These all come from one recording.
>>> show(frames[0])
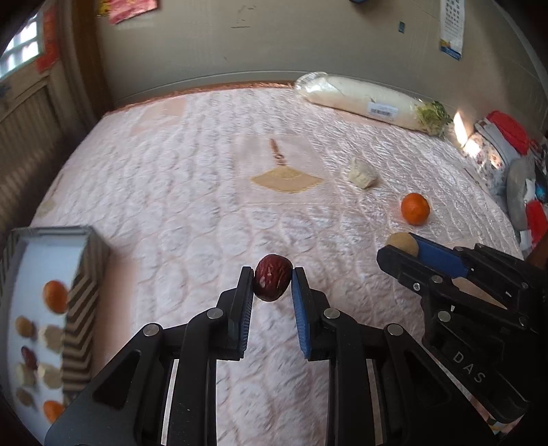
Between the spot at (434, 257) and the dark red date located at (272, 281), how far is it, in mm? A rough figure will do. 116 millimeters
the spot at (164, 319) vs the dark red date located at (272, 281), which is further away the spot at (164, 319)
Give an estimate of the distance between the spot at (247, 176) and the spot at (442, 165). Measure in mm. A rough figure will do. 326 millimeters
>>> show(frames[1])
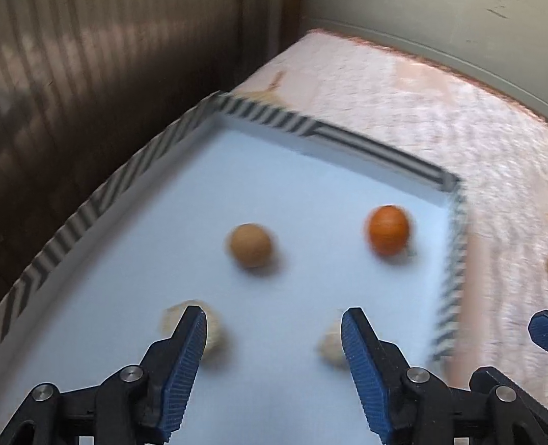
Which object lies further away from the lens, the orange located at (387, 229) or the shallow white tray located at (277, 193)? the shallow white tray
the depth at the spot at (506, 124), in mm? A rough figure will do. 378 millimeters
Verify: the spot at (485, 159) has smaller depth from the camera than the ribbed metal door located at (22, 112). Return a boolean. false
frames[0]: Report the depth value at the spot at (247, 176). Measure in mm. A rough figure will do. 226 millimeters
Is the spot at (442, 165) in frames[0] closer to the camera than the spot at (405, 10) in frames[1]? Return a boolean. true
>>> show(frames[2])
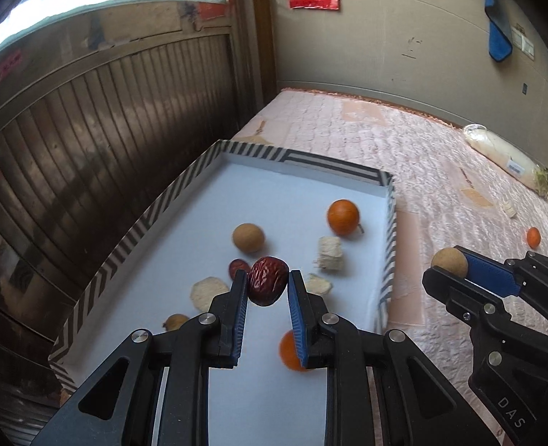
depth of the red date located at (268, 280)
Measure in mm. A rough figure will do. 113 millimeters
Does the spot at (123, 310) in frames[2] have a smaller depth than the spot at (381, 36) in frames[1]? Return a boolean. true
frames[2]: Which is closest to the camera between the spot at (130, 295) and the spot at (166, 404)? the spot at (166, 404)
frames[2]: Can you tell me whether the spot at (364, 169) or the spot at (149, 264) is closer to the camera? the spot at (149, 264)
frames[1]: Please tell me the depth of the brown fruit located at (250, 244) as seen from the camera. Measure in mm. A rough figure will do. 176 millimeters
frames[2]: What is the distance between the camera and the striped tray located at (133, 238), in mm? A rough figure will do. 181 millimeters
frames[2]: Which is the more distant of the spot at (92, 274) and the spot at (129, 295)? the spot at (92, 274)
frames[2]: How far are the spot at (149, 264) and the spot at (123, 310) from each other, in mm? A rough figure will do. 54 millimeters
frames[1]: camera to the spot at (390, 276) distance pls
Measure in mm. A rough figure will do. 193 millimeters
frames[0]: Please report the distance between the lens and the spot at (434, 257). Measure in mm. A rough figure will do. 116 millimeters
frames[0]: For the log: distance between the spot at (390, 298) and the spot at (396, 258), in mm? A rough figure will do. 56 millimeters
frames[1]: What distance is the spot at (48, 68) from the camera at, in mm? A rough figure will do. 209 millimeters
